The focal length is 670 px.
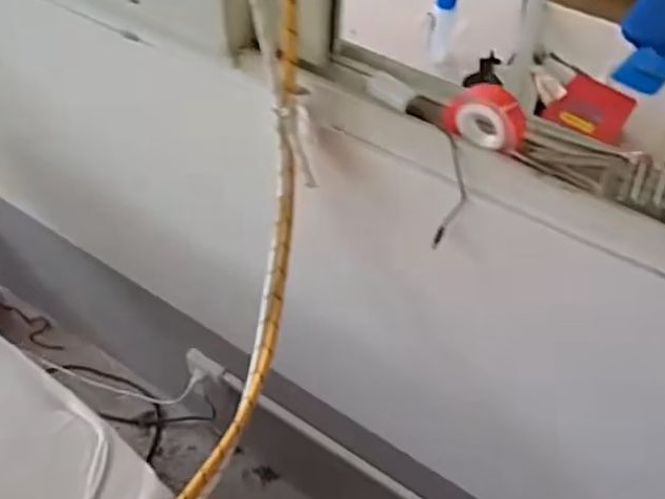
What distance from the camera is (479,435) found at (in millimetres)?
1021

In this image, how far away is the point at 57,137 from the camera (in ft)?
4.34

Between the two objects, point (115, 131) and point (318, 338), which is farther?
point (115, 131)

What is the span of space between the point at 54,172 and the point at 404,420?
85.0 cm

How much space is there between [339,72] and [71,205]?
89.9 cm

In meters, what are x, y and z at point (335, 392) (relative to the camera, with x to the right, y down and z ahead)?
(0.005, 0.235, 1.109)

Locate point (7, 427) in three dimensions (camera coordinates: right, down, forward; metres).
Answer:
(-0.383, 0.210, 0.781)

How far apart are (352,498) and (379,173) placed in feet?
3.52

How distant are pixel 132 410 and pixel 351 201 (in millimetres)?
1111

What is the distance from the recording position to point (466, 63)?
142.5 cm

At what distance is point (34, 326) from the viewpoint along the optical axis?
1.86 m

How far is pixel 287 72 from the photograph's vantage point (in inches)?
25.74

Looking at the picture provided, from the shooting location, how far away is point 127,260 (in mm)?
1461

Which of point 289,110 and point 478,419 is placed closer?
point 289,110

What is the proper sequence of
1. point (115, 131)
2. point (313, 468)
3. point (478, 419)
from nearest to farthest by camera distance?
point (478, 419), point (115, 131), point (313, 468)

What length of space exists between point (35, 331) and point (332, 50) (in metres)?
1.49

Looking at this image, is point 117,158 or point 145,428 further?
point 145,428

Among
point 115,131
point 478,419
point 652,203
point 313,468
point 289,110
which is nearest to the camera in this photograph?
point 652,203

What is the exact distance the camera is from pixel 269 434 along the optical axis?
1.64 m

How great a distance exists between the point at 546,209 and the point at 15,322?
160.9 cm

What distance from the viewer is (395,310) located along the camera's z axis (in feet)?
3.15

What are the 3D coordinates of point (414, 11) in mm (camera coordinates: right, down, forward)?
(186, -544, 1552)

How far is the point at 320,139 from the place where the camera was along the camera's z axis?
0.72 meters
